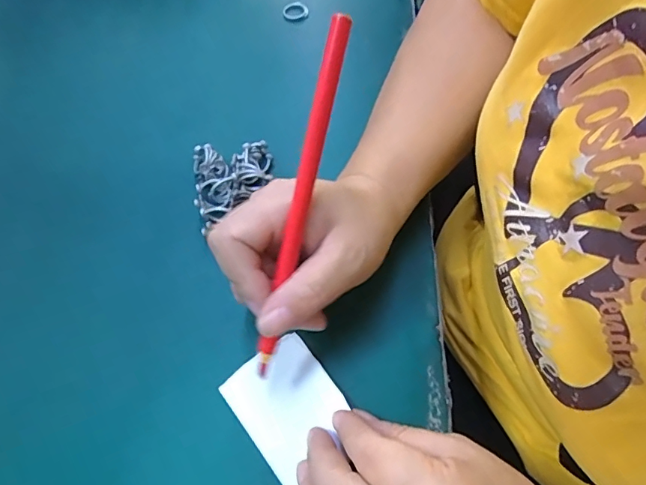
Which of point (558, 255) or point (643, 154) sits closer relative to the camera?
point (643, 154)

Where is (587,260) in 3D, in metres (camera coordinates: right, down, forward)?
(0.112, 0.008, 0.194)

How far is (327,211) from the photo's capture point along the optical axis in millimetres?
227

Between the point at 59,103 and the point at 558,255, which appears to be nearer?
the point at 558,255

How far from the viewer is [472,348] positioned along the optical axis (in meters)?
0.35

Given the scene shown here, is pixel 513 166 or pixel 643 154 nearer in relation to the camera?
pixel 643 154

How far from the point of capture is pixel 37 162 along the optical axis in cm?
38.0

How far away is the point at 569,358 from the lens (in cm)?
19.0

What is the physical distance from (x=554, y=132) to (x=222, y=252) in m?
0.16

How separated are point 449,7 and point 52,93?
32.7 cm

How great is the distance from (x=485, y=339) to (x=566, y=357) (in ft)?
0.49

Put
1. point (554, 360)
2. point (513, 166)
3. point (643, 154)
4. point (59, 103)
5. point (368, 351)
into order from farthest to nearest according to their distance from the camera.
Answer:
point (59, 103) → point (368, 351) → point (513, 166) → point (554, 360) → point (643, 154)

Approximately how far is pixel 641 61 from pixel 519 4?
0.368 ft

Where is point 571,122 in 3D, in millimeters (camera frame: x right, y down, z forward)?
(109, -52, 205)

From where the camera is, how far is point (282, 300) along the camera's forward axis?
0.686ft

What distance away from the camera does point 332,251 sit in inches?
8.71

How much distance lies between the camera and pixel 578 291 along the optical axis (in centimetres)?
19.3

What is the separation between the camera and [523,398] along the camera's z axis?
1.029ft

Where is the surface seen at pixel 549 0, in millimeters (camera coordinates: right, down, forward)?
(96, -102, 203)

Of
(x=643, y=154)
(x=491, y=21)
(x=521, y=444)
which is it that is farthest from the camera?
(x=521, y=444)

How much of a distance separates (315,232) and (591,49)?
140 mm

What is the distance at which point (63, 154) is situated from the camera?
1.282 feet

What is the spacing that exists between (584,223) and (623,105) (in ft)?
0.16
